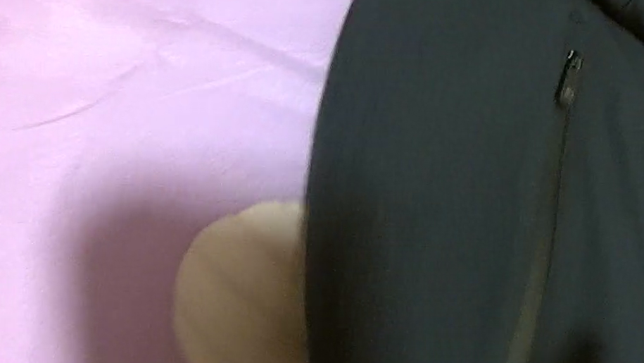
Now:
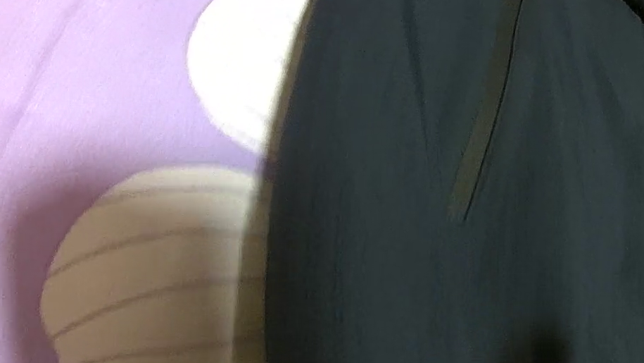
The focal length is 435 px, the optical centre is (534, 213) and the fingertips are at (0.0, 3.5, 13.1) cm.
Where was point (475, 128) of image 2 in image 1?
[525, 314]
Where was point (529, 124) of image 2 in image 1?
[586, 286]
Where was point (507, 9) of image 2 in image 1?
[548, 149]
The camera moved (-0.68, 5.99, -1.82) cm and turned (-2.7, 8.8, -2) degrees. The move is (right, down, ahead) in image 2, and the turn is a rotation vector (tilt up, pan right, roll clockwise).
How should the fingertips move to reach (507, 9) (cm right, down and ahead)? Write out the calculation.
In image 1: (548, 149)
Lens distortion: too large to triangulate
Depth ~ 18.3 cm
Right of the camera ~ -1.3 cm
Down from the camera ~ -9.3 cm
Offset = (right, down, depth) - fingertips = (-1.3, -9.3, 18.3) - (0.0, 3.5, 13.1) = (-1.3, -12.8, 5.2) cm
Is that point where the fingertips would close? no
